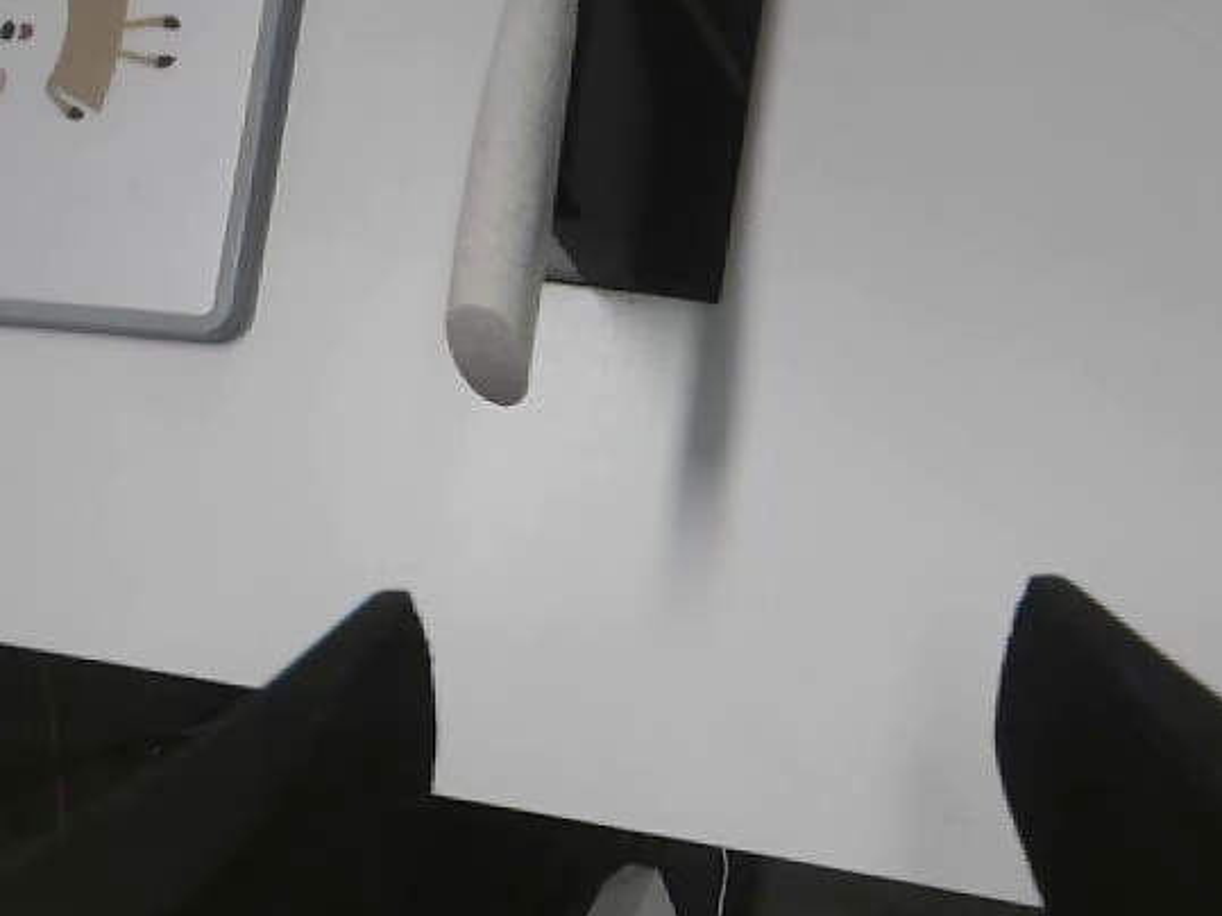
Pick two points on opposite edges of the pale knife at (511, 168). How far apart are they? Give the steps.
Real size ~ 2.2 cm
Endpoints: (470, 161), (557, 176)
Size in the image = sqrt((557 - 470)**2 + (176 - 161)**2) = 88 px
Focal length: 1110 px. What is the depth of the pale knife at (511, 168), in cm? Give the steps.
Depth = focal length * real size / size in the image = 1110 * 2.2 / 88 = 27.8 cm
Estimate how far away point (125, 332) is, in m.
0.415
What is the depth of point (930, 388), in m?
0.404
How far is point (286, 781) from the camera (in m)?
0.084
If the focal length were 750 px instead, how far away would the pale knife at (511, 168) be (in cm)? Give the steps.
Depth = focal length * real size / size in the image = 750 * 2.2 / 88 = 18.8 cm
